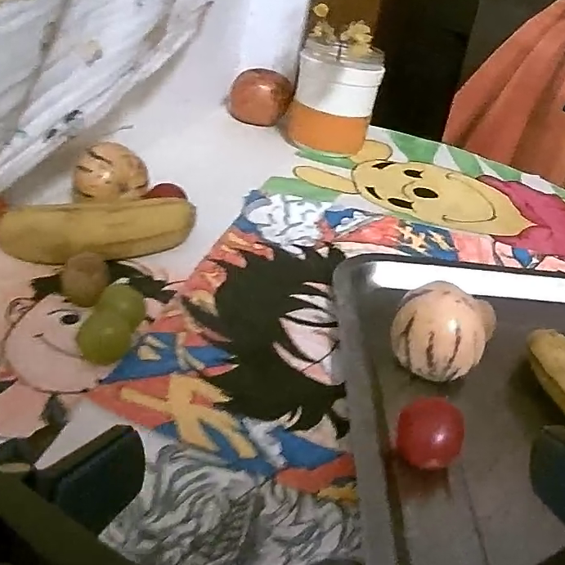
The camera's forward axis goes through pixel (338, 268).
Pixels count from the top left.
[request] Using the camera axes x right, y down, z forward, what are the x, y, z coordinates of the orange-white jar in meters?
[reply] -0.007, -0.157, 0.557
